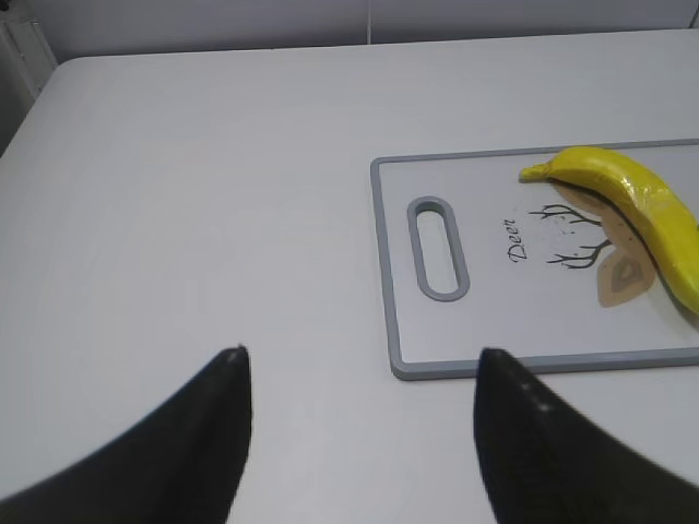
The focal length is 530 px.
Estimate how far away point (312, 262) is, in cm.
44.8
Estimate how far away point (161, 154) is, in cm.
55.5
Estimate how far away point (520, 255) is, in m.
0.435
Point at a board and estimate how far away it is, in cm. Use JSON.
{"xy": [547, 278], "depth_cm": 41.9}
